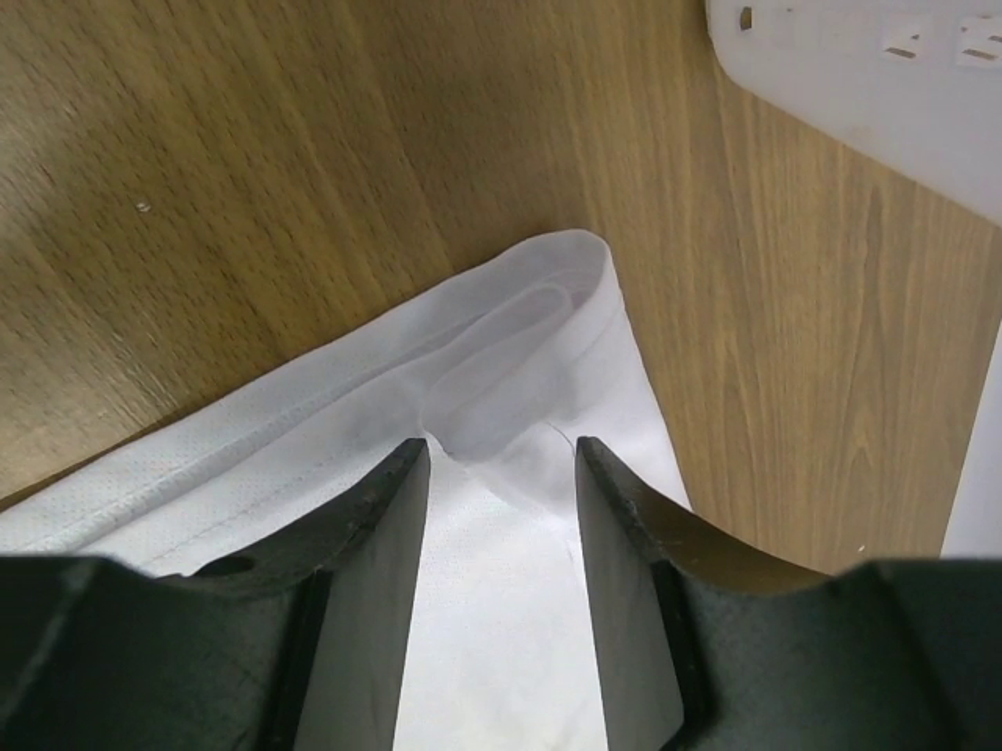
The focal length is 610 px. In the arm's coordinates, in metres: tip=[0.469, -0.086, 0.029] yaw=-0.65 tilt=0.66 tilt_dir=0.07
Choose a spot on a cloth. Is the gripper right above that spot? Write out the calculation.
Cloth: at (512, 360)
Spot straight below the gripper: (485, 433)
Gap right in the picture: about 0.010 m
Gap up in the picture: about 0.016 m
Picture right, in the arm's axes = (cos(yaw), sin(yaw)) = (cos(-0.65), sin(-0.65)) = (0.796, -0.605)
Picture up, in the arm's axes = (-sin(yaw), cos(yaw)) = (0.605, 0.796)
Move = gap right * picture right + gap up * picture up = 0.010 * (0.796, -0.605) + 0.016 * (0.605, 0.796) = (0.018, 0.007) m
Goal = tip + move = (0.469, -0.086) + (0.018, 0.007) = (0.487, -0.079) m
Length of the move = sqrt(0.018^2 + 0.007^2) = 0.019 m
Lined up (within 0.02 m)? 0.019 < 0.02, so yes
